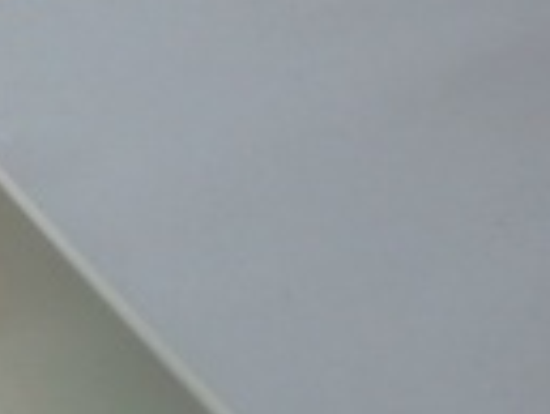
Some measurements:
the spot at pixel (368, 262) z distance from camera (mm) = 335
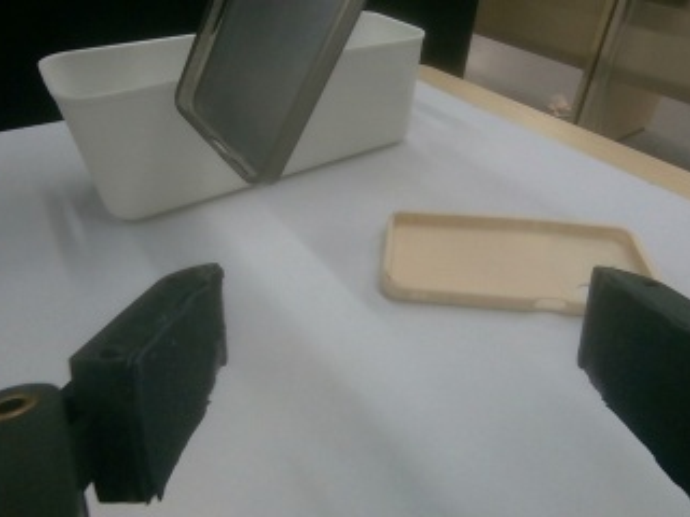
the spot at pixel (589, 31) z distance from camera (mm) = 1538
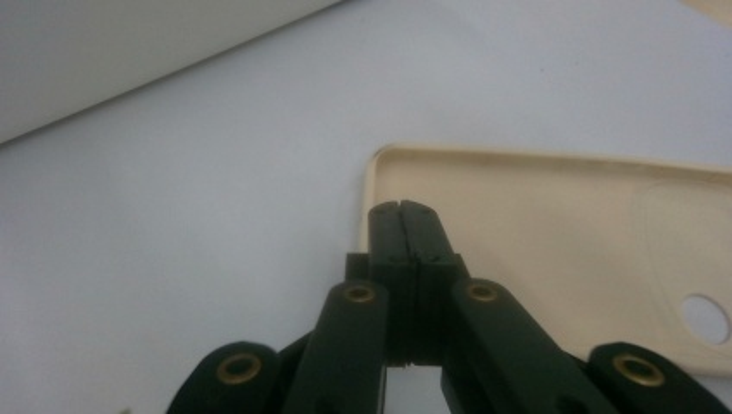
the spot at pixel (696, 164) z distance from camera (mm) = 169
